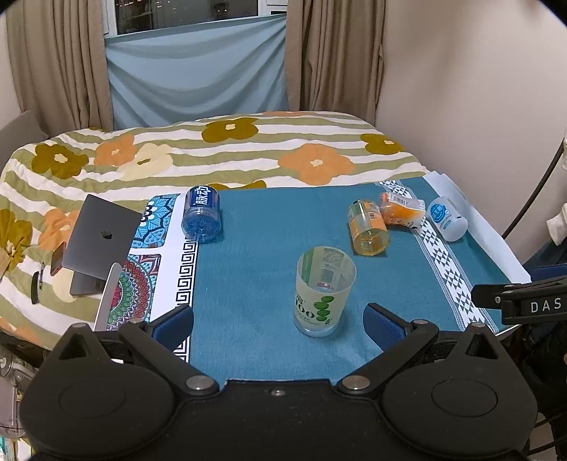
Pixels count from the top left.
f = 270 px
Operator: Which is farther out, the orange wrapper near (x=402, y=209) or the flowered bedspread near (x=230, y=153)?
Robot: The flowered bedspread
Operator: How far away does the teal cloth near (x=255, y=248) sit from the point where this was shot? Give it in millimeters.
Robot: 430 millimeters
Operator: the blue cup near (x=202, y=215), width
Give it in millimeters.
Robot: 62 millimeters
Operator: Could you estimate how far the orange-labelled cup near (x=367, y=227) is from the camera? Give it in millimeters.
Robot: 380 millimeters
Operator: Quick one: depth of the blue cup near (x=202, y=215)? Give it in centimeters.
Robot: 40.2 centimeters
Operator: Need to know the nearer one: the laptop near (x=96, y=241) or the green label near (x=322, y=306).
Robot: The green label
